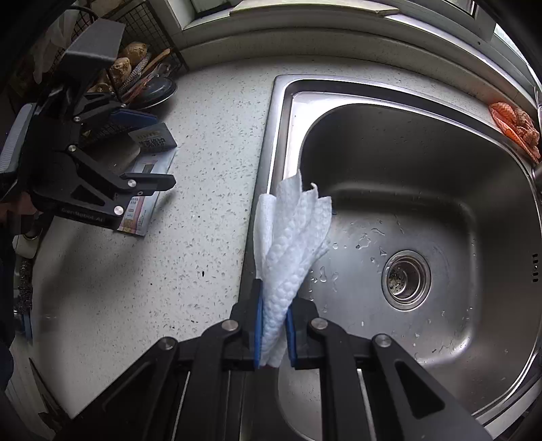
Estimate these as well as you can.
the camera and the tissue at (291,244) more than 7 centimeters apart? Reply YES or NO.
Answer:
YES
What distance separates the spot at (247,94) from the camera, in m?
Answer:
0.253 meters
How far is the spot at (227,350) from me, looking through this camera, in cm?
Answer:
7.1 centimeters
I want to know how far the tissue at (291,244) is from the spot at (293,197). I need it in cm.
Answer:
3.1 centimeters
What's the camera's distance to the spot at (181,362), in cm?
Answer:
6.5 centimeters
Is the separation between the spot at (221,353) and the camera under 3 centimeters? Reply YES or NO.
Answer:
NO
